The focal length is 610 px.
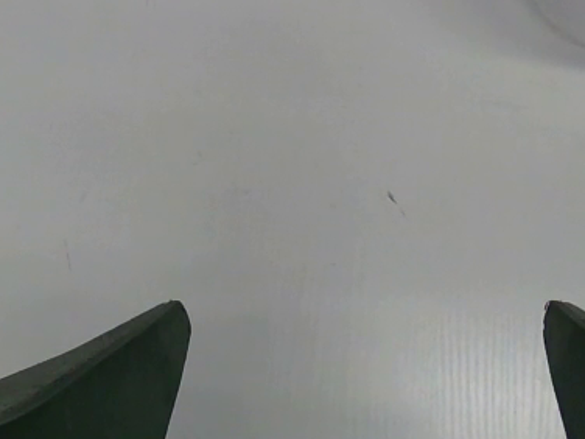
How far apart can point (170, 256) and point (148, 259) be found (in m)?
0.012

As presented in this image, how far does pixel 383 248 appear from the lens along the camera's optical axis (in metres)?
0.341

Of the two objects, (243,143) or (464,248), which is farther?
(243,143)

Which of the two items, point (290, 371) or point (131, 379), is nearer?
point (131, 379)

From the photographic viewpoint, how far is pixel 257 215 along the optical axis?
1.157 ft

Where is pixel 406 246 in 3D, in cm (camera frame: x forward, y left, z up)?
(34.0, -6.5, -1.5)

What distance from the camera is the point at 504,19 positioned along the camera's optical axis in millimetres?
367

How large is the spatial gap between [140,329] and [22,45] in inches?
12.62

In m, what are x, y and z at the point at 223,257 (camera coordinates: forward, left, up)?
(0.349, 0.038, -0.022)

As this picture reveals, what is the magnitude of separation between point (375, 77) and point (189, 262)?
0.504 ft

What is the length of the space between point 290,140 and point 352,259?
0.079 m

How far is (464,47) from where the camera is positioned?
1.197ft

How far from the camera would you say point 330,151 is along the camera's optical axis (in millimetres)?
358

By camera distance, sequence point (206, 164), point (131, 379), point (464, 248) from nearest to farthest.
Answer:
point (131, 379), point (464, 248), point (206, 164)

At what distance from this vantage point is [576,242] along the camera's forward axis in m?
0.331

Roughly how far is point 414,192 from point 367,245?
0.041 meters

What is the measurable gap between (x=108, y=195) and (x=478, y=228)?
21.2 cm

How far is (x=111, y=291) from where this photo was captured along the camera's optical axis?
0.351m

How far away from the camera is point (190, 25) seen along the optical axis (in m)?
0.385

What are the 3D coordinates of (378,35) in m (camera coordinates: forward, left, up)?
(0.372, -0.053, 0.112)

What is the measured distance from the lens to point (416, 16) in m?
0.373

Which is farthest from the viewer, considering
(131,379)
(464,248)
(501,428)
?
(464,248)

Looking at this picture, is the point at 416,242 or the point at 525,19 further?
the point at 525,19
